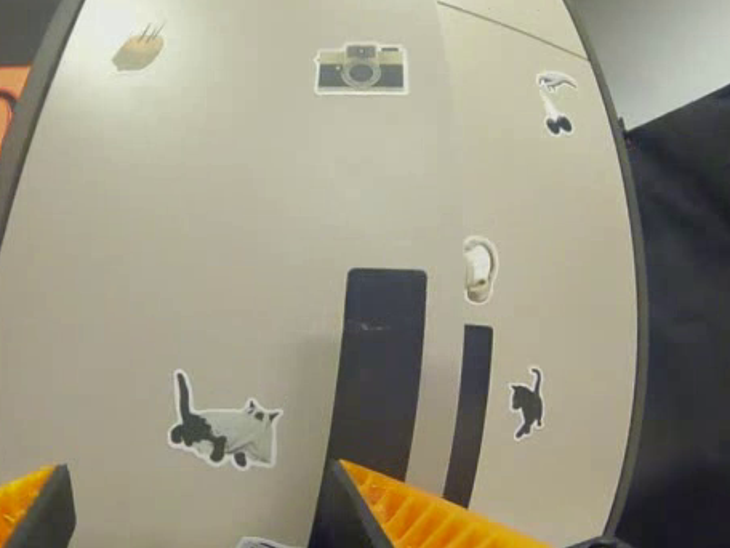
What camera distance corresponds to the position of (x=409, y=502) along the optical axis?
0.131 meters

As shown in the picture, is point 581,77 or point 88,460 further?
point 581,77

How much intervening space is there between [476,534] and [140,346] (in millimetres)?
205

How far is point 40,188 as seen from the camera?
10.17 inches

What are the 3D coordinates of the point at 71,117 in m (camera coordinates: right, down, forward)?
(-0.182, -0.114, 0.272)

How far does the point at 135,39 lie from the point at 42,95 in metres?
0.080

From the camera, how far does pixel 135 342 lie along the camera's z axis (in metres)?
0.249

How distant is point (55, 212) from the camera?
25.7 centimetres

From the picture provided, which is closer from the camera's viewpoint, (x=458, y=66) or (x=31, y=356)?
(x=31, y=356)

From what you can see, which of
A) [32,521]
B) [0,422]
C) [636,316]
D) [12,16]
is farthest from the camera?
[12,16]

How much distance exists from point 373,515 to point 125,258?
208 millimetres

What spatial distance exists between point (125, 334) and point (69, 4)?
0.296 metres

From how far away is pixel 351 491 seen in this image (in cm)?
14.0

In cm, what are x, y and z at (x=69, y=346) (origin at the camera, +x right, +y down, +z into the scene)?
(-15.7, 4.9, 24.1)

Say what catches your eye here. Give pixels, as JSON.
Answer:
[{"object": "handle", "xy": [380, 372]}]

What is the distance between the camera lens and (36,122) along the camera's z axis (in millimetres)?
267

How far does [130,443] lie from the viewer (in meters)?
0.237

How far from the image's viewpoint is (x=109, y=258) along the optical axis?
0.842ft
